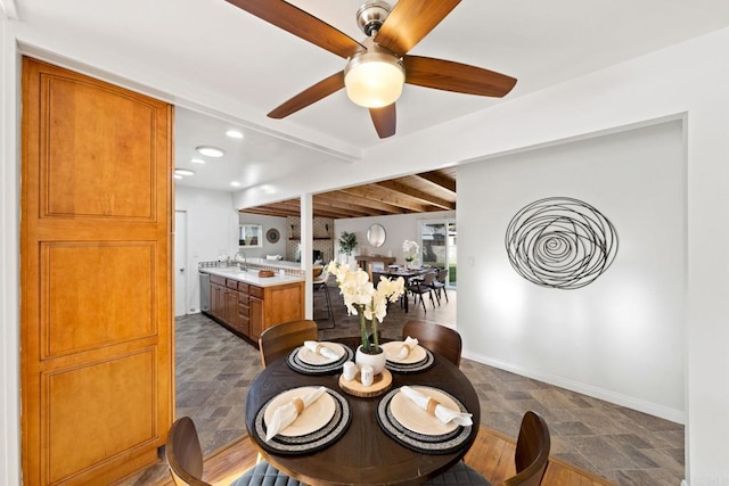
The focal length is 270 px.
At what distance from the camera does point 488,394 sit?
8.21 feet

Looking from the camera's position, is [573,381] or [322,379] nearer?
[322,379]

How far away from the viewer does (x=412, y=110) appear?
7.77 feet

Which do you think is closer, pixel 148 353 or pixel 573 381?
pixel 148 353

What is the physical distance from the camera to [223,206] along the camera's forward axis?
560 cm

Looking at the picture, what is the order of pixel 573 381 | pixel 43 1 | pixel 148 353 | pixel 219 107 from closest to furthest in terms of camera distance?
pixel 43 1 → pixel 148 353 → pixel 219 107 → pixel 573 381

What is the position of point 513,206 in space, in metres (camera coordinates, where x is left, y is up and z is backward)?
(-1.59, 0.39, -2.88)

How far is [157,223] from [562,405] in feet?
11.4

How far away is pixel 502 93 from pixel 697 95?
1151 mm

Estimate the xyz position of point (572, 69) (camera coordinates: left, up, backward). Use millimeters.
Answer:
(-1399, 1165, -1816)

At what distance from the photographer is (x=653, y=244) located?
2219 millimetres

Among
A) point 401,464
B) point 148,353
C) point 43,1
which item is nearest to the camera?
point 401,464

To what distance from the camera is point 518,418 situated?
7.12 ft

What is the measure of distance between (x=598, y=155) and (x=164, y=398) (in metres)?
3.91

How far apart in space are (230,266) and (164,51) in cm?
459

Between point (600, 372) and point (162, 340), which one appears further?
point (600, 372)

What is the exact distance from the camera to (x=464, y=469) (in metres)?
1.15

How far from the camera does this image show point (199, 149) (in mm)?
3080

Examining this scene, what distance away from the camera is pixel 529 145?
83.4 inches

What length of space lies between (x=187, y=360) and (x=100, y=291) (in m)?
2.08

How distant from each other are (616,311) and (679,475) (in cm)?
113

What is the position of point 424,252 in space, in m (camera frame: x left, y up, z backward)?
(-1.78, -0.27, -8.04)

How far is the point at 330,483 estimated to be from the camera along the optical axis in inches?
31.4
